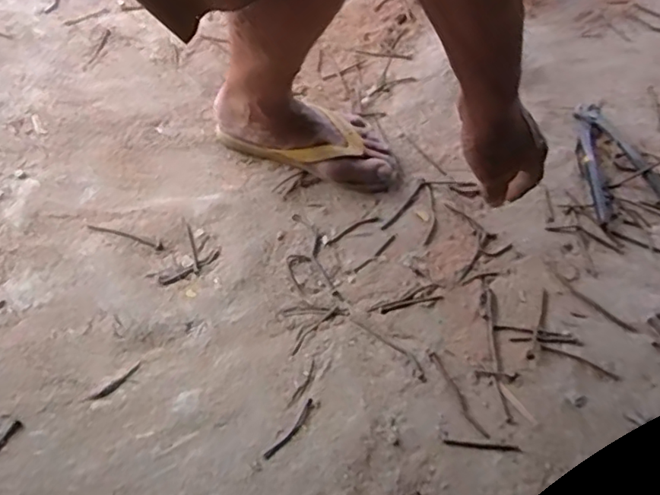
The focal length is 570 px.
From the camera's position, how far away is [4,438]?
537 mm

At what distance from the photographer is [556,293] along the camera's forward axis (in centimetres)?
66.7

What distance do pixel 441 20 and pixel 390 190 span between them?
1.149 ft

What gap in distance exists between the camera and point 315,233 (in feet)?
2.264

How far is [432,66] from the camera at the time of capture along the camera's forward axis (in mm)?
850

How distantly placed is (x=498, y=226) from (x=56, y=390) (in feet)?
1.758

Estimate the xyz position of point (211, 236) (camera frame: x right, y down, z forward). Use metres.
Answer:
(-0.141, -0.014, 0.676)

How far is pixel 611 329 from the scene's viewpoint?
634 mm

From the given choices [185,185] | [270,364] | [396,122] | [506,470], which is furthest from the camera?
[396,122]

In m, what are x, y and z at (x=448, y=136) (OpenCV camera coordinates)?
(0.166, -0.155, 0.793)

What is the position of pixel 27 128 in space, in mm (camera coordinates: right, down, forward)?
(-414, -163, 780)

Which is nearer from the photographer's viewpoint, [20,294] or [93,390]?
[93,390]

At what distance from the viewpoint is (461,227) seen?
2.345ft

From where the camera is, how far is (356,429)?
55.3 centimetres

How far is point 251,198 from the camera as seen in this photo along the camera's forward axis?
2.337ft

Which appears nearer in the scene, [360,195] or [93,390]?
[93,390]

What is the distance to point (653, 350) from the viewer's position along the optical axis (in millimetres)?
617

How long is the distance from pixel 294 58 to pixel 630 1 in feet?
2.493

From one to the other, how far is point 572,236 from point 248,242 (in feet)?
1.318

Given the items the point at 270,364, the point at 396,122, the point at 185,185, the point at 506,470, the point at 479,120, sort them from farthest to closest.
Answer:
1. the point at 396,122
2. the point at 185,185
3. the point at 270,364
4. the point at 506,470
5. the point at 479,120

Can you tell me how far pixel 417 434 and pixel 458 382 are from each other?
73mm

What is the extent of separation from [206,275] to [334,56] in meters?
0.440

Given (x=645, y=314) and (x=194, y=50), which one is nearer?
(x=645, y=314)
